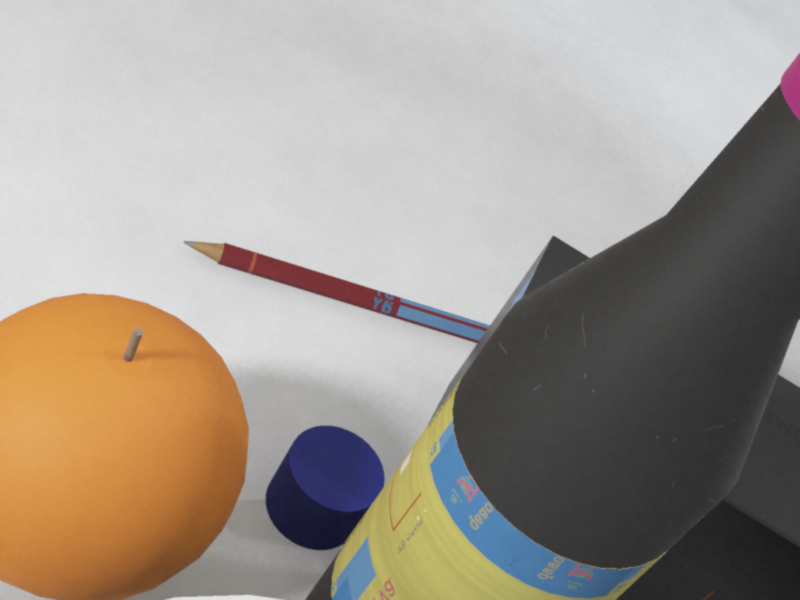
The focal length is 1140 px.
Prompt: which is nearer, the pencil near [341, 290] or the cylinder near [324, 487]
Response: the cylinder

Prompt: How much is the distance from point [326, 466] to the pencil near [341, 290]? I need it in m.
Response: 0.097 meters

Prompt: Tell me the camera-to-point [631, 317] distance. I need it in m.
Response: 0.215 meters

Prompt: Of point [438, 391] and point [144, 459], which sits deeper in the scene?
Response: point [438, 391]

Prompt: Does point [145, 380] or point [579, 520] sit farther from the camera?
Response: point [145, 380]

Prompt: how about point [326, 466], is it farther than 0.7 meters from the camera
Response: no

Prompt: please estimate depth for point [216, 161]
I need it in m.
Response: 0.459 meters

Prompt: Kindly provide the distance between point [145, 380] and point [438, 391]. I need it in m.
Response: 0.166 meters

